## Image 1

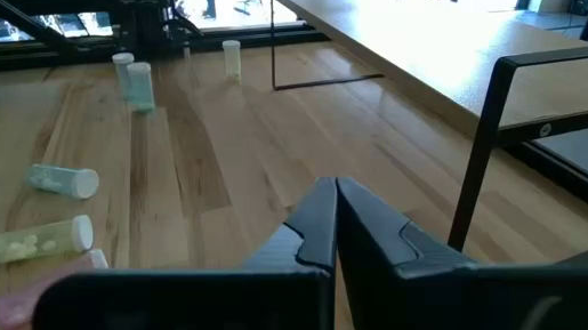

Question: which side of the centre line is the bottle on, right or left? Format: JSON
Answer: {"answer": "left"}

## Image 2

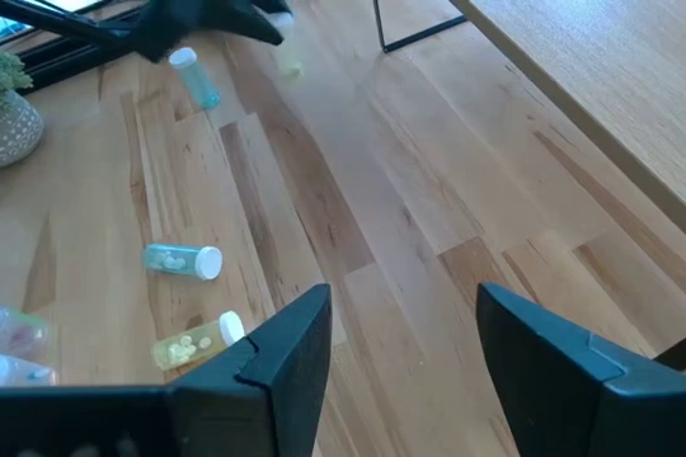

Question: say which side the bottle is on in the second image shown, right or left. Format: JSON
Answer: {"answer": "left"}

